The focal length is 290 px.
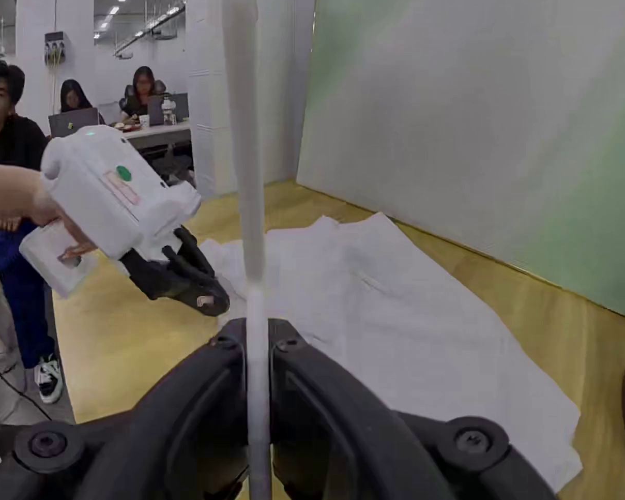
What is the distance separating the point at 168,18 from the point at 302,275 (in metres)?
4.522

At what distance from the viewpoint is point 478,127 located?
0.528 meters

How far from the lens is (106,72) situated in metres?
2.634

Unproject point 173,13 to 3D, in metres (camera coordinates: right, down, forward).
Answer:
(-1.901, -3.336, 2.897)

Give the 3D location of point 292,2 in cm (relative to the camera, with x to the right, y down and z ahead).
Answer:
(-3.0, -73.4, 66.7)

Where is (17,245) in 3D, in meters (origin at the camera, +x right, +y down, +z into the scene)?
(-1.007, 0.046, 0.670)

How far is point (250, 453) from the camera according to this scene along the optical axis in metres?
0.085

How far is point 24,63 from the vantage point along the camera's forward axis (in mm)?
1590

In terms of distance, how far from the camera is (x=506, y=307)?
1.499 feet

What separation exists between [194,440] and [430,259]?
584 millimetres

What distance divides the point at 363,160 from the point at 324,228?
8.97 inches

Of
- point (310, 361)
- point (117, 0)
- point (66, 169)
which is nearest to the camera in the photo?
point (310, 361)

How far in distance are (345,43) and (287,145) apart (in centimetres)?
37.3

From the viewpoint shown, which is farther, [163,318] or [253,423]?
[163,318]

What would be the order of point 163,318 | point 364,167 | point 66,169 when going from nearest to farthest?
point 66,169 → point 163,318 → point 364,167

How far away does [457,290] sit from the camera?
1.623 feet

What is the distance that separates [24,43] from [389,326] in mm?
3991

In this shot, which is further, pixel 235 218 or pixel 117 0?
pixel 117 0

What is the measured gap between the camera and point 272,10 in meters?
0.642

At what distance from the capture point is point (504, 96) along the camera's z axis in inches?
18.51

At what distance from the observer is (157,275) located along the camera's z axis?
24.2cm

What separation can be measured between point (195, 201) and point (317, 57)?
70.0 centimetres

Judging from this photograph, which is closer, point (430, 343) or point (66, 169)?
point (66, 169)
